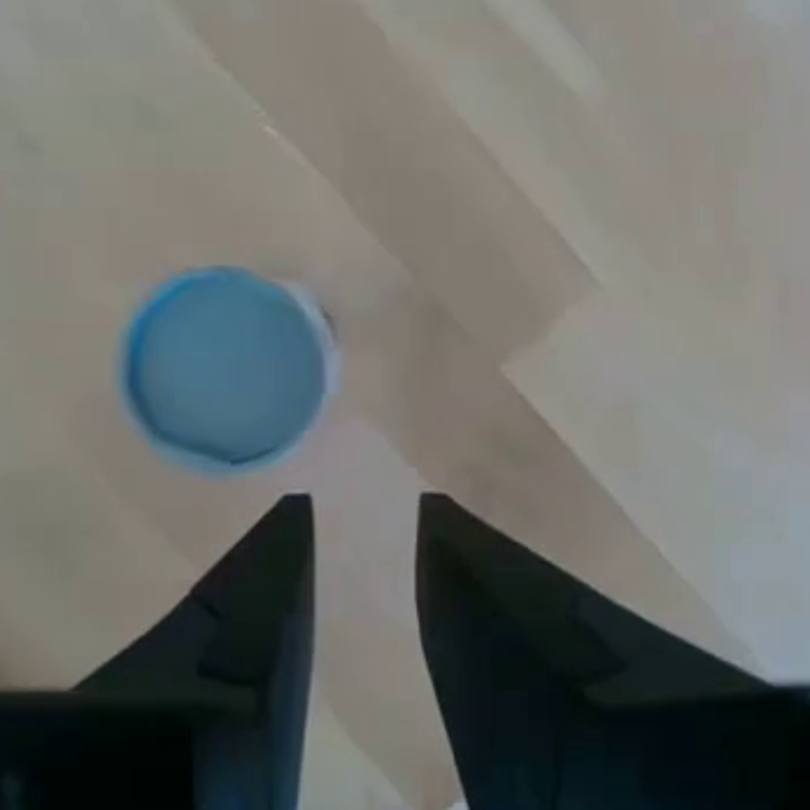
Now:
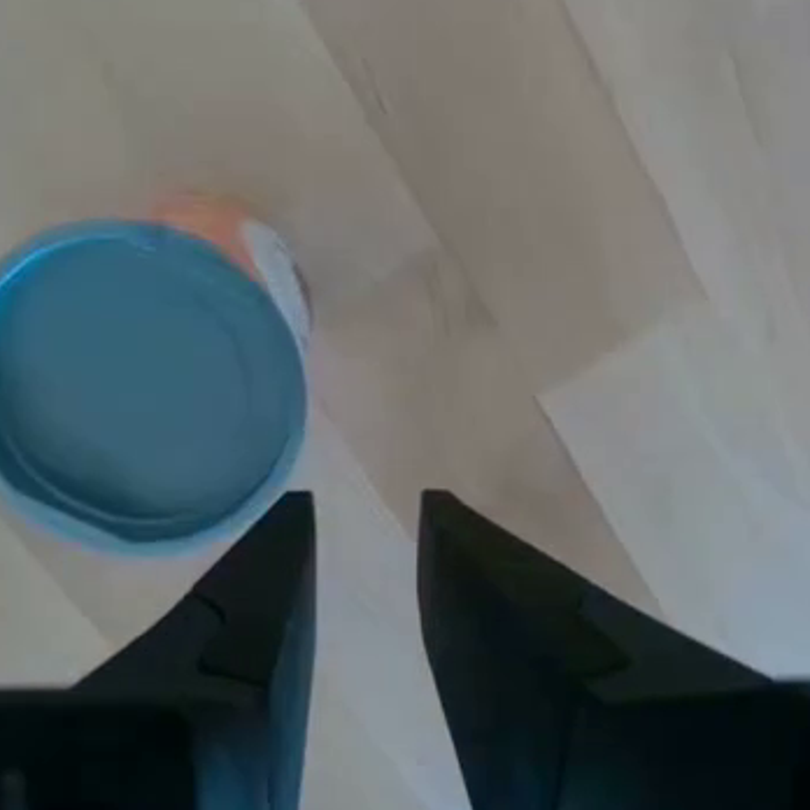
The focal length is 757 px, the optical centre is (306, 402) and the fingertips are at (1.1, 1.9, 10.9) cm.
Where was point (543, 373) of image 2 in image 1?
[497, 349]
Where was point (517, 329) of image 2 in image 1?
[472, 321]
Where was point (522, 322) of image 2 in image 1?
[475, 317]
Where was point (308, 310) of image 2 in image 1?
[331, 330]
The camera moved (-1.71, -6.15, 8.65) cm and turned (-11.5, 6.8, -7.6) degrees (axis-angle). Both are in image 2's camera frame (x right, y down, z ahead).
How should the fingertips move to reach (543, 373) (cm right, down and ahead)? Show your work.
Match in image 1: (497, 349)
Lens distortion: small
Corrected for the turn = (497, 349) rotated by (11.5, -6.8, 7.6) degrees = (424, 216)
Disparity in y = 216 − 373 = -157 px
Pixels from centre = 216 − 402 = -186 px
Depth = (focal length × move down − pixels from centre × move ahead) ÷ disparity = (757 × (-6.15) − (-186) × 8.65) ÷ (-157) = (-4655.55 − (-1608.9)) ÷ (-157) = -3046.65 ÷ (-157) = 19.4 cm
Right of the camera = (x − centre x) × depth ÷ focal length = (543 − 306) × 19.4 ÷ 757 = 6.1 cm
Down from the camera = (y − centre y) × depth ÷ focal length = (373 − 402) × 19.4 ÷ 757 = -0.7 cm
Offset = (right, down, depth) − fingertips = (6.1, -0.7, 19.4) − (1.1, 1.9, 10.9) = (5.0, -2.6, 8.5) cm
Between the fingers? no
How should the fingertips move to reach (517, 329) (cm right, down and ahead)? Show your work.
Match in image 1: (472, 321)
Lens distortion: small
Corrected for the turn = (472, 321) rotated by (11.5, -6.8, 7.6) degrees = (404, 183)
Disparity in y = 183 − 329 = -146 px
Pixels from centre = 183 − 402 = -219 px
Depth = (focal length × move down − pixels from centre × move ahead) ÷ disparity = (757 × (-6.15) − (-219) × 8.65) ÷ (-146) = (-4655.55 − (-1894.35)) ÷ (-146) = -2761.2 ÷ (-146) = 18.9 cm
Right of the camera = (x − centre x) × depth ÷ focal length = (517 − 306) × 18.9 ÷ 757 = 5.3 cm
Down from the camera = (y − centre y) × depth ÷ focal length = (329 − 402) × 18.9 ÷ 757 = -1.8 cm
Offset = (right, down, depth) − fingertips = (5.3, -1.8, 18.9) − (1.1, 1.9, 10.9) = (4.2, -3.7, 8.0) cm
Between the fingers? no
